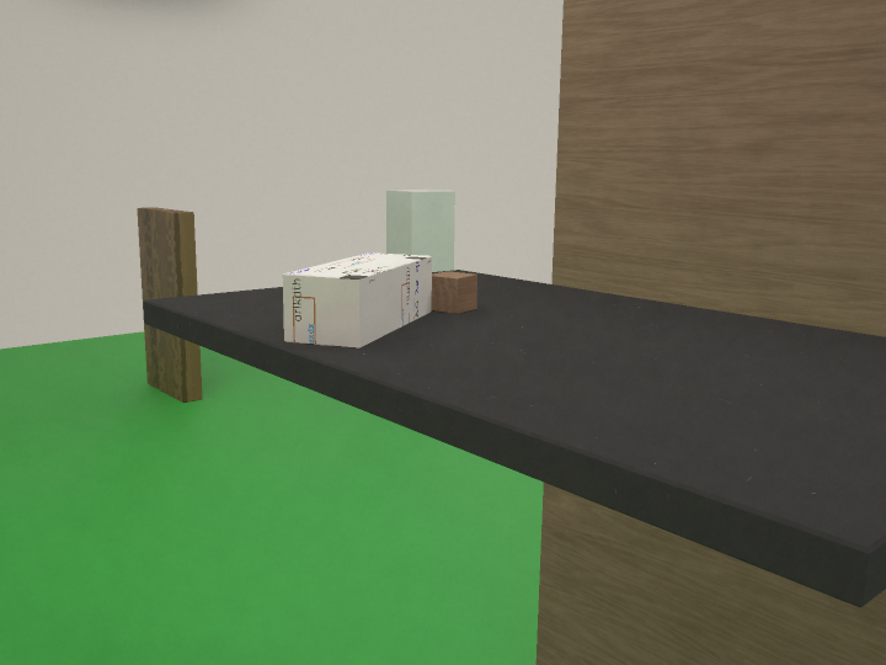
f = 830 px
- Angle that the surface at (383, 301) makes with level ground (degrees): 90
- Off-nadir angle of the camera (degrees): 78
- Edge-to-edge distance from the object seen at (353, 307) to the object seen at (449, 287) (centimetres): 0.7
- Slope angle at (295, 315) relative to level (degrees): 90
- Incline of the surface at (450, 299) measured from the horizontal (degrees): 90
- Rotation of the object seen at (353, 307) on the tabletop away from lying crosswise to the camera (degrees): 72
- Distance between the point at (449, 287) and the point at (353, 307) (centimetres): 20.5
